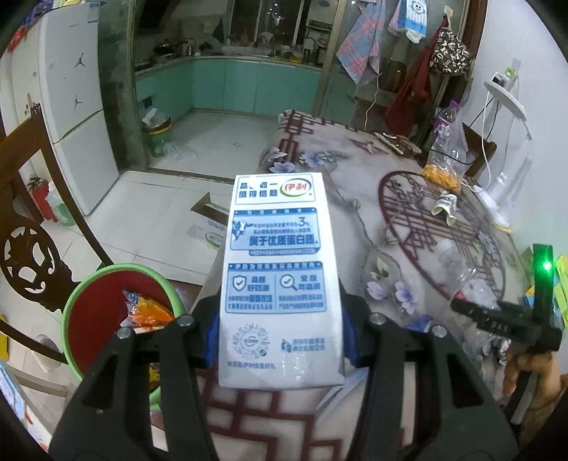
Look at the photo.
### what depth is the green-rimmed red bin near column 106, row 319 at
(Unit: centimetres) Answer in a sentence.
Looking through the camera, the green-rimmed red bin near column 106, row 319 is about 29.7 centimetres away.

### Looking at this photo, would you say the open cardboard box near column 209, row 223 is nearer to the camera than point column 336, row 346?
no

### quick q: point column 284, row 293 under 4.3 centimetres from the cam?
no

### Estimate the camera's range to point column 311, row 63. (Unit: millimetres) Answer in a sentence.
Point column 311, row 63 is at a depth of 2138 millimetres.

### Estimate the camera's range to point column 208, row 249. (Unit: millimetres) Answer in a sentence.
Point column 208, row 249 is at a depth of 1110 millimetres.

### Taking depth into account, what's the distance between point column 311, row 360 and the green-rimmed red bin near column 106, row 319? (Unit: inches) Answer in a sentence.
Point column 311, row 360 and the green-rimmed red bin near column 106, row 319 sit about 17.8 inches from each other.

